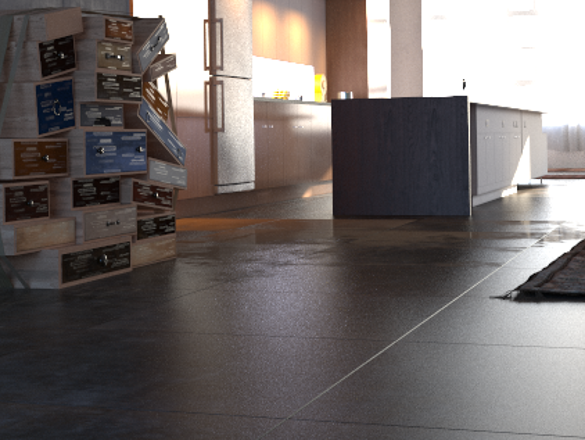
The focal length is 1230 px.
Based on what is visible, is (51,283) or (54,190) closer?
(51,283)

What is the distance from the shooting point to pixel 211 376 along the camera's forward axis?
334 cm

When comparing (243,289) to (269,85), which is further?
(269,85)

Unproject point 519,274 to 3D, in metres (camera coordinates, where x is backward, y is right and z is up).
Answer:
(-5.69, 1.04, -0.24)

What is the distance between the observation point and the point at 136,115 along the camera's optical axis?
6.28 m

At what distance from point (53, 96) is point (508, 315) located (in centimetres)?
236

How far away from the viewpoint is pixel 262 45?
13483 mm

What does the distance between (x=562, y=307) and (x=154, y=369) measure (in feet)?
5.86

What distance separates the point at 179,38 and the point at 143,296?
16.9 feet

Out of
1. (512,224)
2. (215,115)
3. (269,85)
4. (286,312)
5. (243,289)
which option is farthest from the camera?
(269,85)

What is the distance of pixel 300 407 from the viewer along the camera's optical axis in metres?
2.96

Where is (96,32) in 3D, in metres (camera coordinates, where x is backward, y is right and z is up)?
(-5.81, -0.94, 0.90)

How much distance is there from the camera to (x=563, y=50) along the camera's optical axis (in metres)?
23.0

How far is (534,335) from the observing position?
3965 mm

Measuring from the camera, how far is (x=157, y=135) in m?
6.51

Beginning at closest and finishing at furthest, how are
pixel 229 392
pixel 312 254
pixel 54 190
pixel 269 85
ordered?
pixel 229 392, pixel 54 190, pixel 312 254, pixel 269 85

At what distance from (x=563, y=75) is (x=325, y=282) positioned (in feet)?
60.4

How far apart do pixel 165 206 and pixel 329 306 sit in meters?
2.10

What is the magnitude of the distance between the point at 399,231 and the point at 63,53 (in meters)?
3.38

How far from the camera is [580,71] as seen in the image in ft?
75.1

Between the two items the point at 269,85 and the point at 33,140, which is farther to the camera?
the point at 269,85

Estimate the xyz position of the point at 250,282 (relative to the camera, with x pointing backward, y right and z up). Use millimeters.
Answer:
(-5506, -189, -276)

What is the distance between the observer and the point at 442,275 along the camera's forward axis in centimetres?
568
